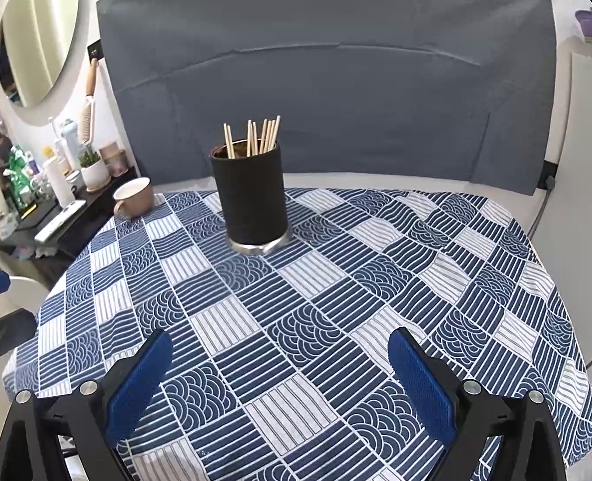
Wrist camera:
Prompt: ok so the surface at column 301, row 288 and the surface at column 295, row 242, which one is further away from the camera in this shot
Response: surface at column 295, row 242

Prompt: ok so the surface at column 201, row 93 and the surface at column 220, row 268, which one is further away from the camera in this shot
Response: surface at column 201, row 93

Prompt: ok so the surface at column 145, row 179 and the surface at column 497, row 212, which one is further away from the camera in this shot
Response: surface at column 145, row 179

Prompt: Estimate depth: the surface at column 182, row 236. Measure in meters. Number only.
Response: 0.490

